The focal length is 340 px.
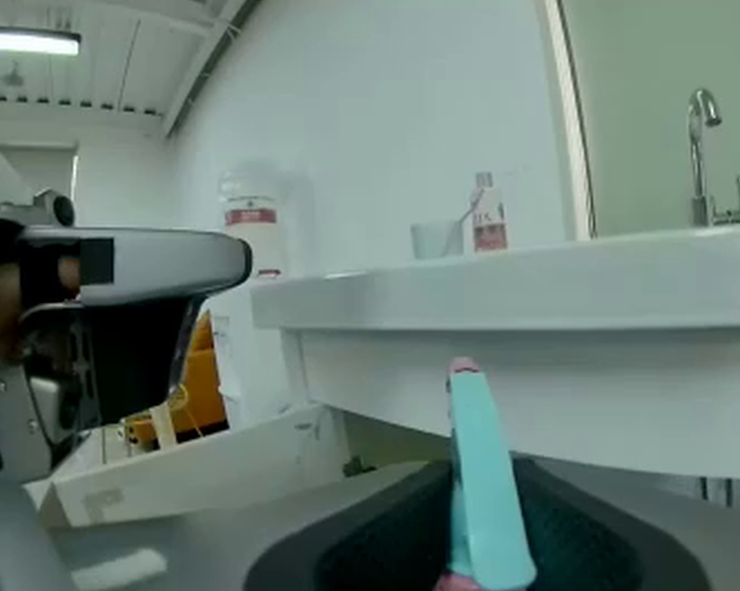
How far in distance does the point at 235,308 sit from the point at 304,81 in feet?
3.176

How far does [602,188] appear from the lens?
25.42 inches

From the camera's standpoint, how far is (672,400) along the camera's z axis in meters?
0.129

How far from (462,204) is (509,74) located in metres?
0.332

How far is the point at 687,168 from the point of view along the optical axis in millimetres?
485

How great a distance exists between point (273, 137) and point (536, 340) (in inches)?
66.56

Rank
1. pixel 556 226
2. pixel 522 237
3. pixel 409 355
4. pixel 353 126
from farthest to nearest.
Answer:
pixel 353 126
pixel 522 237
pixel 556 226
pixel 409 355

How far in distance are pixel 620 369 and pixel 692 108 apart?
497mm

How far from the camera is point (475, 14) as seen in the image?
2.314 feet

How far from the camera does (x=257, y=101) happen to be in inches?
68.74

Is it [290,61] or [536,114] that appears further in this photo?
[290,61]

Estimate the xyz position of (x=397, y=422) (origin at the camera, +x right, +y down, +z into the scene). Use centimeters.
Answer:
(2.2, 11.7, 30.3)

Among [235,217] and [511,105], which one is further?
[235,217]

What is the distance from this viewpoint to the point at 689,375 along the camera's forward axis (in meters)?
0.121

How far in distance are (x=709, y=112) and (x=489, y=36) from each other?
612 mm

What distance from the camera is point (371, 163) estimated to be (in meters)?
1.035

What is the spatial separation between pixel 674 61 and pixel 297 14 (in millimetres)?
1677

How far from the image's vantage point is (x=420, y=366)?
0.891 ft

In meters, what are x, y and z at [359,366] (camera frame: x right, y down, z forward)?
(-0.011, 0.069, 0.334)

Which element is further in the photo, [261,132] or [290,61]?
[261,132]

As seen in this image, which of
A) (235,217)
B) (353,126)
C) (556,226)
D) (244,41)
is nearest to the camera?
(556,226)

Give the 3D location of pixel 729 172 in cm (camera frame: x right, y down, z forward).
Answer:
(72.3, -27.1, 41.3)

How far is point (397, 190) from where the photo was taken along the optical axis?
3.123 feet
